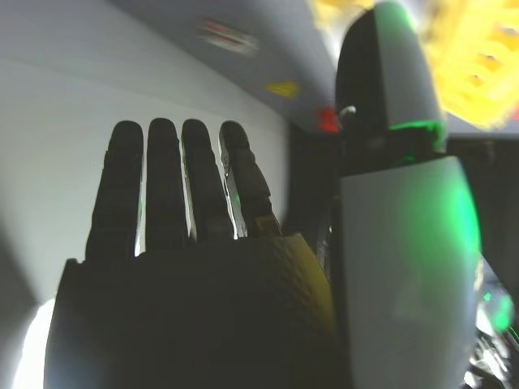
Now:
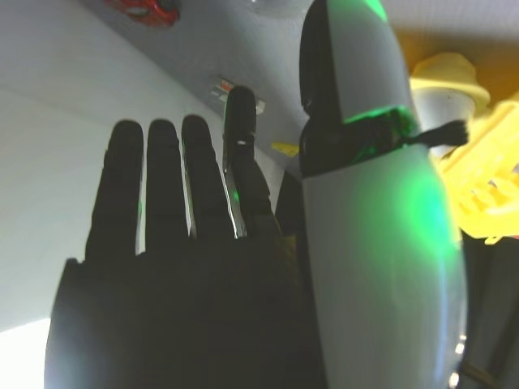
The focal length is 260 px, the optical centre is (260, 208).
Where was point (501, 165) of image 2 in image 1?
[491, 33]
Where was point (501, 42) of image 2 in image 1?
out of view
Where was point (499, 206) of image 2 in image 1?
[498, 77]
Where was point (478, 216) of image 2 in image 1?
[481, 99]
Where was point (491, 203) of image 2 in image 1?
[490, 77]
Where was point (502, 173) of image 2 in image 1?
[492, 38]
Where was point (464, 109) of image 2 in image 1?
out of view
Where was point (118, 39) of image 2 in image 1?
[111, 6]
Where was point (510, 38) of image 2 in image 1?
out of view
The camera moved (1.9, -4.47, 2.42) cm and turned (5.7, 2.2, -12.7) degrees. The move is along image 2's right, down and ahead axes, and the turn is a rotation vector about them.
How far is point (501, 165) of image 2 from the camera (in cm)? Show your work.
Same point in image 1: (491, 33)
Lens distortion: too large to triangulate
Depth by eye ≈ 18.2 cm
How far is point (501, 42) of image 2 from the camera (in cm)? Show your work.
Same point in image 1: out of view, so can't triangulate
Depth by eye ≈ 11.2 cm
